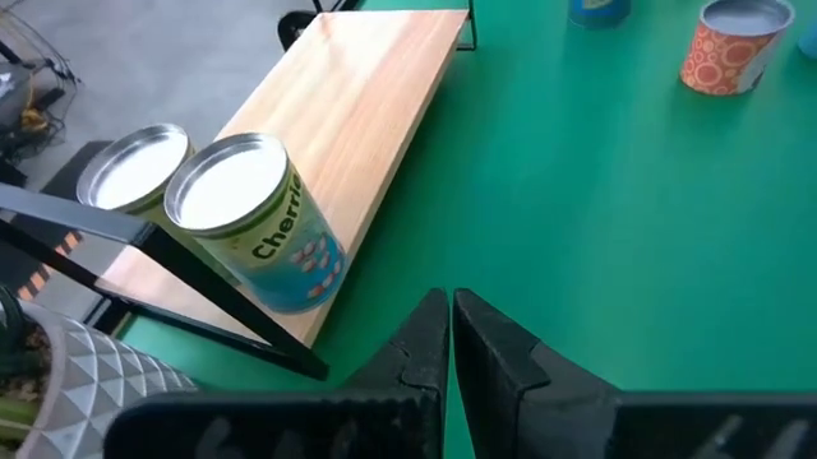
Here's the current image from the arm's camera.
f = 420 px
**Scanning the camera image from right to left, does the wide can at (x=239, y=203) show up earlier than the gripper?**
no

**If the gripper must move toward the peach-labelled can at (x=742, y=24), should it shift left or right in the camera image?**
right

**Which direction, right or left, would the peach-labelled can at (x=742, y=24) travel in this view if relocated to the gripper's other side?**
left

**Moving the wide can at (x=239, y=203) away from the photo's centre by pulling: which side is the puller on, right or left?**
left

